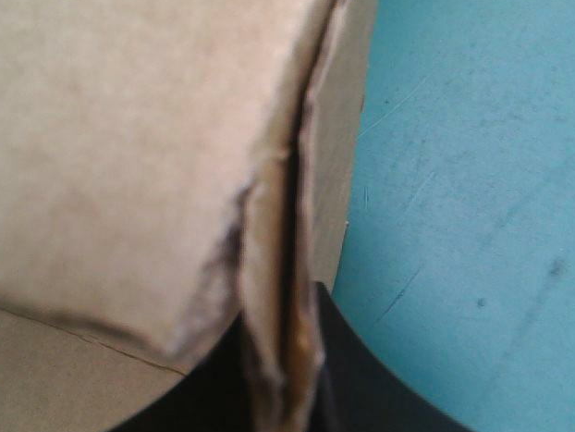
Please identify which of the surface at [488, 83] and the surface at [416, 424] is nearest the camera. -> surface at [416, 424]
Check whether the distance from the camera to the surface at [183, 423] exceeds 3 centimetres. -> Yes
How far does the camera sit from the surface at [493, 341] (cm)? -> 21.9
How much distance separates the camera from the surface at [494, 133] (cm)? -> 24.0
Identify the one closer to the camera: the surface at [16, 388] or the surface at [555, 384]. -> surface at [555, 384]
